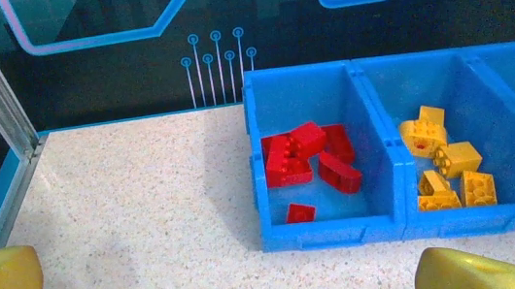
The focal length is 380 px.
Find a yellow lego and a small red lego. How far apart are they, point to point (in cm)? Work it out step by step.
Yellow lego: pixel (455, 158), depth ≈ 47.5 cm
Small red lego: pixel (299, 212), depth ≈ 45.8 cm
Difference in the image plane ≈ 21.1 cm
Depth difference = 47.5 − 45.8 = 1.7 cm
Total distance = √(difference in the image plane² + depth difference²) = √(21.1² + 1.7²) = 21.2 cm
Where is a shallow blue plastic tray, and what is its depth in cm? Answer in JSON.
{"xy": [368, 95], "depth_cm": 47.1}
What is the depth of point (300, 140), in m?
0.503
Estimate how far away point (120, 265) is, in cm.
46.1
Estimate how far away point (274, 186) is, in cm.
51.0
